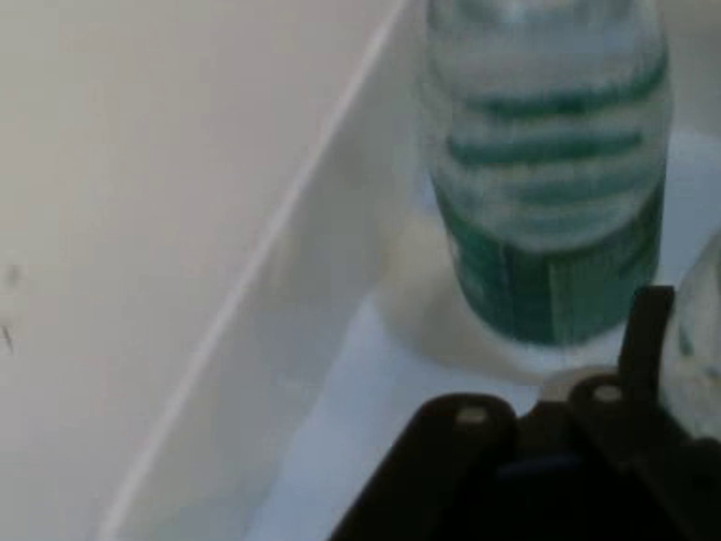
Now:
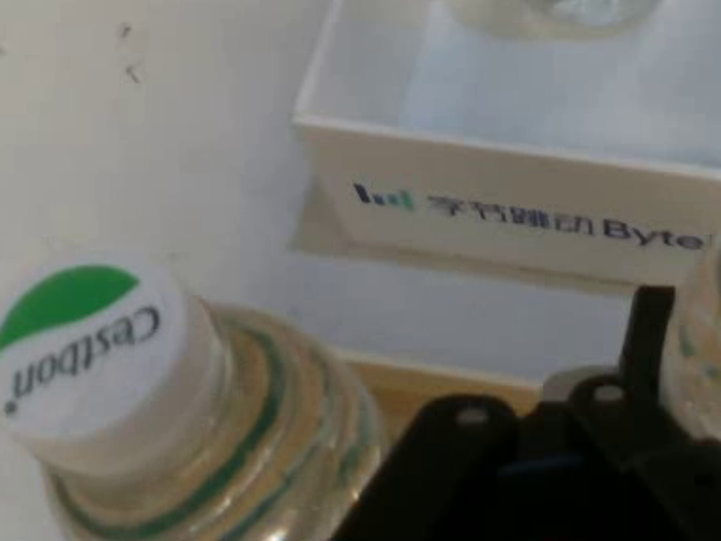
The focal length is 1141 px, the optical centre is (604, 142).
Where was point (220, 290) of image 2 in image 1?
out of view
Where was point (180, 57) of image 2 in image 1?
[66, 320]
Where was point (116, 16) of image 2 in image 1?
[11, 253]
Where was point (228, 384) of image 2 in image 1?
out of view
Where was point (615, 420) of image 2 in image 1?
on the gripper
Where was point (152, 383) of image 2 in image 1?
out of view
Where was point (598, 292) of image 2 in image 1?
out of view
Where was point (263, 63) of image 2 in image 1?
[156, 345]
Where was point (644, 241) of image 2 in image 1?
out of view
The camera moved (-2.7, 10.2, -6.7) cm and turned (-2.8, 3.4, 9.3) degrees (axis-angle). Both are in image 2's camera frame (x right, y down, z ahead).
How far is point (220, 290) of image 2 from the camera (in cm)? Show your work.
In image 1: out of view, so can't triangulate
Depth ≈ 38.8 cm
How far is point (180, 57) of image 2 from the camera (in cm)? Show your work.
In image 1: (66, 320)
Lens distortion: small
Corrected for the turn = (66, 320) rotated by (2.8, -3.4, -9.3) degrees = (19, 360)
Parallax in y = 360 - 57 = 303 px
Pixels from centre = 360 - 142 = 218 px
Depth = (focal length × move down - pixels from centre × move ahead) / parallax = (1141 × 10.2 - 218 × (-6.7)) / 303 = (11638.2 - (-1460.6)) / 303 = 13098.8 / 303 = 43.2 cm
